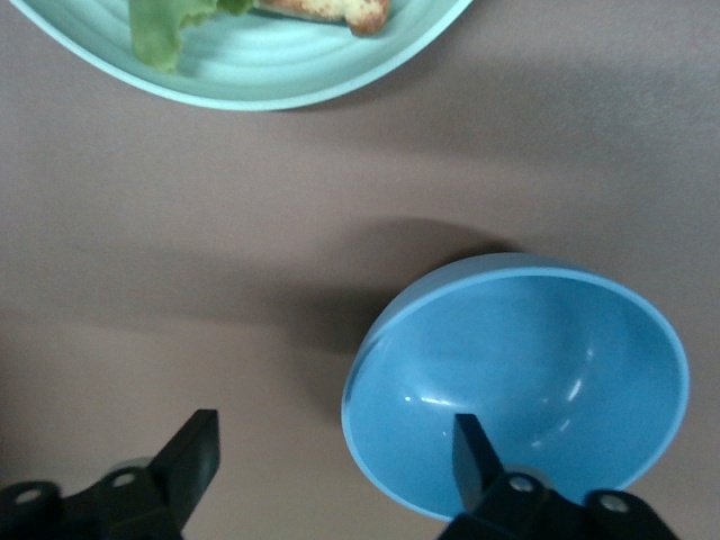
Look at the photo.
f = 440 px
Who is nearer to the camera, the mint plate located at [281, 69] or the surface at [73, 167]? mint plate located at [281, 69]
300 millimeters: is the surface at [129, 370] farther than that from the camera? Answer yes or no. No.
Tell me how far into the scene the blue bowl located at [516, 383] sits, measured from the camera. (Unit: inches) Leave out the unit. 9.0
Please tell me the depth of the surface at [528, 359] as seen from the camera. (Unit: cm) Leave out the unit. 22.2
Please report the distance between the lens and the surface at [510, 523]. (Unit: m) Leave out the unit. 0.090
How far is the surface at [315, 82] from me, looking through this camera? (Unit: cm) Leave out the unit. 15.3
